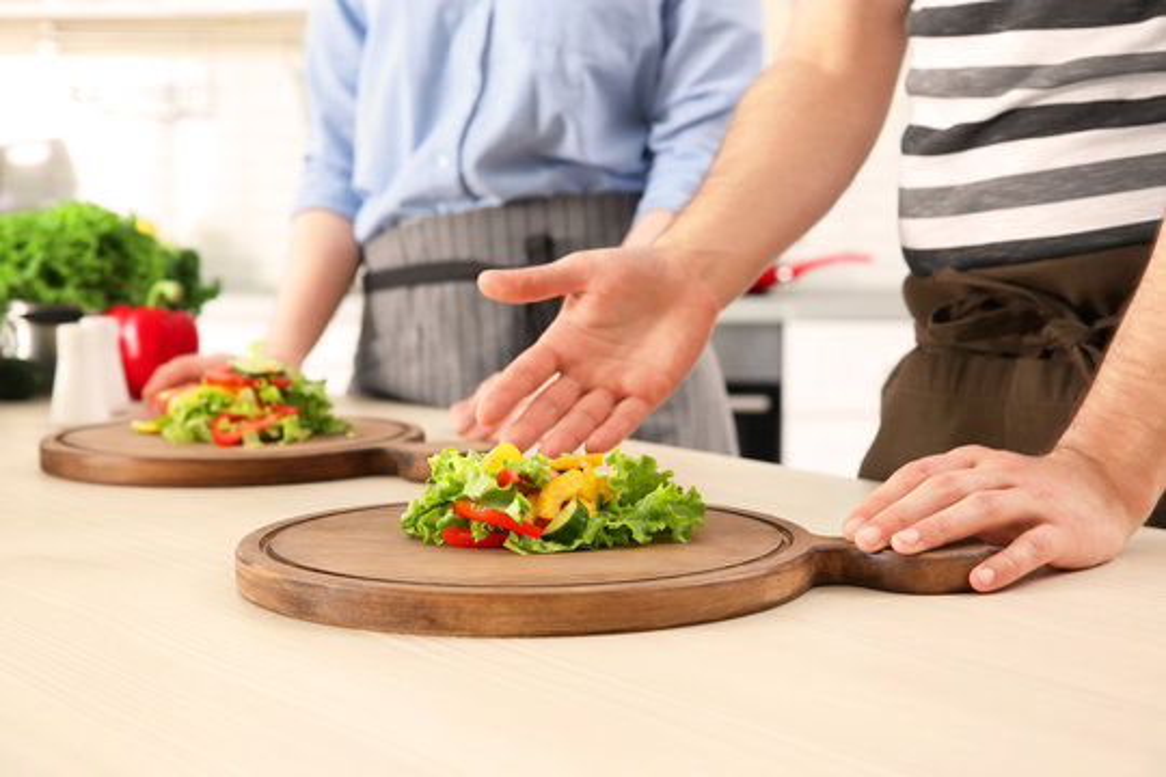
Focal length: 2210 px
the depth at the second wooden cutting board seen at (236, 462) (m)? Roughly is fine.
Roughly 1.51 m

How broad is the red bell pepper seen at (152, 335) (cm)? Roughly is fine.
Roughly 9 cm

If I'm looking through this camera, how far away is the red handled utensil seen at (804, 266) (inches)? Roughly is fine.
Roughly 139 in

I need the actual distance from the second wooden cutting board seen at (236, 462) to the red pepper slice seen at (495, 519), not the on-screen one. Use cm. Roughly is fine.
Roughly 38 cm

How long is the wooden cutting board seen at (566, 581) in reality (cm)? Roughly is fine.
Roughly 39 cm

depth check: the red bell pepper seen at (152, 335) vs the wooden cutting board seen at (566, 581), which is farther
The red bell pepper

